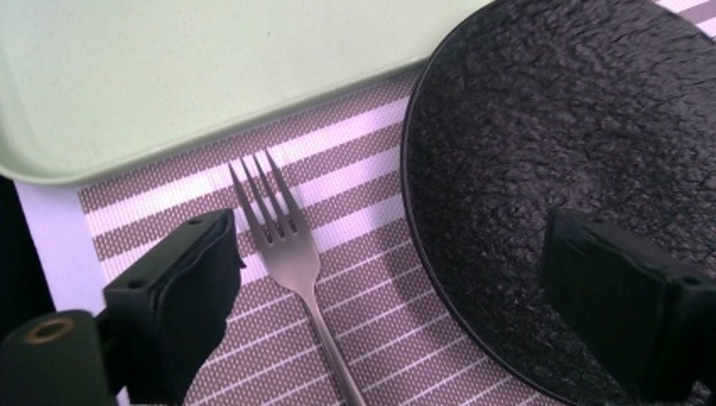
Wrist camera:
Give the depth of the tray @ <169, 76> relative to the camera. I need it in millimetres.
The tray @ <169, 76> sits about 177 millimetres away.
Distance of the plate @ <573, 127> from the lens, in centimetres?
It's 19.3 centimetres away.
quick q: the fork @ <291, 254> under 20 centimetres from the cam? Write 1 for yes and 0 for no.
1
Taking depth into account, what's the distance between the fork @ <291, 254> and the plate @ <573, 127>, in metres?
I get 0.160 metres.
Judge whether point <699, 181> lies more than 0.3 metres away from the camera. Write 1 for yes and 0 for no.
0
